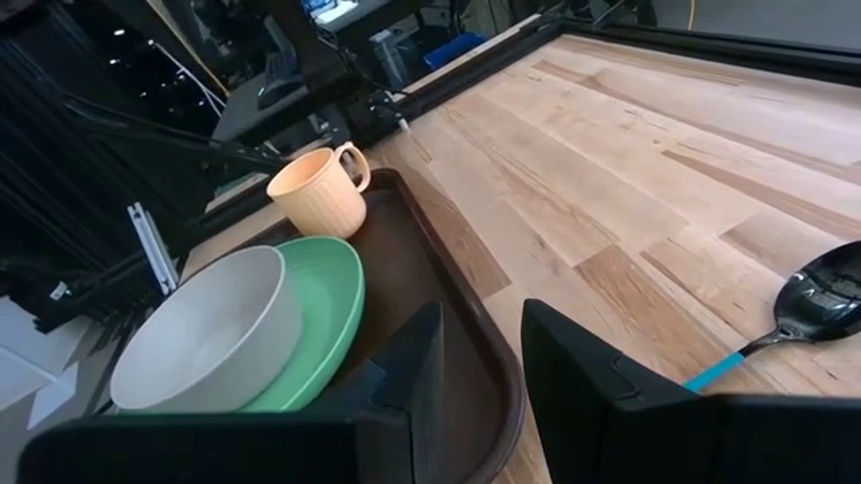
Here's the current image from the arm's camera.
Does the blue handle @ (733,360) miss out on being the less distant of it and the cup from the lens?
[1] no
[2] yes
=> [1]
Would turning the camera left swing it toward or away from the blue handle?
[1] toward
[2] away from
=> [2]
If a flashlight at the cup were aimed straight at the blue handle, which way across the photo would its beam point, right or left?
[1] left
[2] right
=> [2]
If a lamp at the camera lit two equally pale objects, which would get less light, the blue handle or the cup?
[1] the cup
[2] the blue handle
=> [1]
